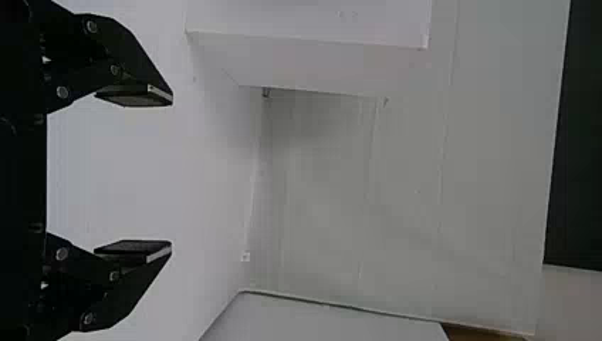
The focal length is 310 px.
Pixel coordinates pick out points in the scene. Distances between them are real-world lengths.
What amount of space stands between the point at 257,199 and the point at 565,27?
1.178 m

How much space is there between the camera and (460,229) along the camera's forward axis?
1.001 m

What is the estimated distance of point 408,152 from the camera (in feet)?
3.352

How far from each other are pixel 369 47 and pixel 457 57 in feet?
2.287

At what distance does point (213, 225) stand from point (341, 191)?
0.451 metres

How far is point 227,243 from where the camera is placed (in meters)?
0.881

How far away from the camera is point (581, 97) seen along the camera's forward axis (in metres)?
1.027

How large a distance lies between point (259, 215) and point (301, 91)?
1.476ft

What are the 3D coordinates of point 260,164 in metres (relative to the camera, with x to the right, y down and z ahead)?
(-0.145, -0.032, 1.059)

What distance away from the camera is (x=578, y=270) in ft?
3.380

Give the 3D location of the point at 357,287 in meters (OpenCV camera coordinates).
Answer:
(0.182, 0.381, 1.018)

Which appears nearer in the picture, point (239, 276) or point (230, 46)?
point (230, 46)

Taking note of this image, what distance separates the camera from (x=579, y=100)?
102.7 centimetres

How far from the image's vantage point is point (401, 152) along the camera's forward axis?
1.024 m

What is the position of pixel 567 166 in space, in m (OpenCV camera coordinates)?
(0.897, -0.022, 1.026)

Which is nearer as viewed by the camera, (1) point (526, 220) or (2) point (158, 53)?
(2) point (158, 53)

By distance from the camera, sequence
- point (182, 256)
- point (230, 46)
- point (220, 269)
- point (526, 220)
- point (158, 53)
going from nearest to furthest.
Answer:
1. point (158, 53)
2. point (230, 46)
3. point (182, 256)
4. point (220, 269)
5. point (526, 220)

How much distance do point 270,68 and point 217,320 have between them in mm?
712

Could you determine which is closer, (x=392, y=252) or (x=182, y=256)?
(x=182, y=256)

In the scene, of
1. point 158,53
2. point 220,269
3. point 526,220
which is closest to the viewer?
point 158,53

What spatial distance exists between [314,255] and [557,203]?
33.08 inches

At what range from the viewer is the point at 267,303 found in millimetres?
1000

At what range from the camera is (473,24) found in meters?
1.026
